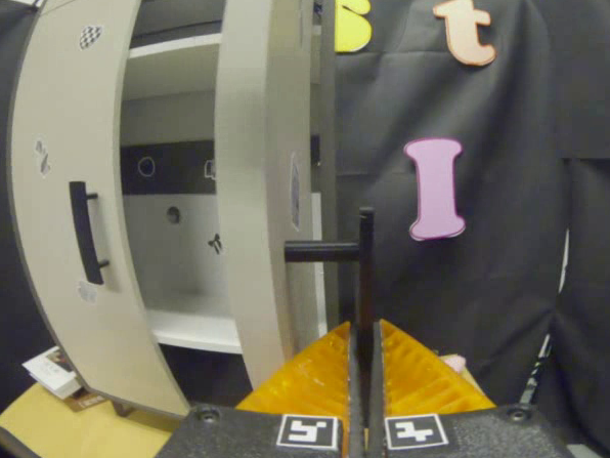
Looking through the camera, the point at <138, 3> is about 307 mm away.
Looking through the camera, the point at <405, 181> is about 848 mm away.
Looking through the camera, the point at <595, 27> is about 461 mm away.
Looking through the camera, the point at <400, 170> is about 843 mm away.
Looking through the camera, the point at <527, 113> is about 755 mm away.
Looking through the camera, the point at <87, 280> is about 364 mm away.
